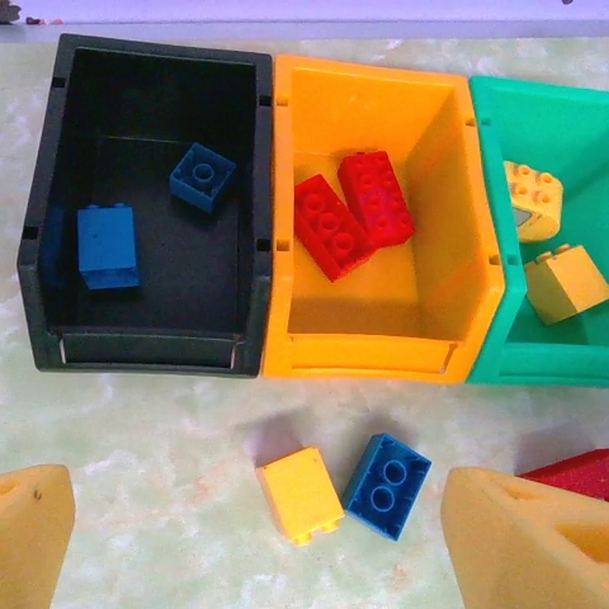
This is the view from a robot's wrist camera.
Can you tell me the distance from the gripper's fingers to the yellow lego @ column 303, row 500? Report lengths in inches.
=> I'd put it at 7.0 in.
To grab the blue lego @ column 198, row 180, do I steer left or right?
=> I'd say left.
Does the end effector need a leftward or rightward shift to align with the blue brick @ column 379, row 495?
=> Right, no doubt.
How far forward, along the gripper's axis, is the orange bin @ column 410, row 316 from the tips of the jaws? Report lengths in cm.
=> Something like 21.5 cm.
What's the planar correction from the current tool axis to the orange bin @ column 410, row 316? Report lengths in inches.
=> The sideways and vertical offset from the gripper's axis to the orange bin @ column 410, row 316 is 3.9 in right and 3.7 in down.
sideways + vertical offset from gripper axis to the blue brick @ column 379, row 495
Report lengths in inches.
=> The sideways and vertical offset from the gripper's axis to the blue brick @ column 379, row 495 is 2.7 in right and 6.1 in down.
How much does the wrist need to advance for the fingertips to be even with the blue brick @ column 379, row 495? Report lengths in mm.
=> 122 mm along the approach axis.
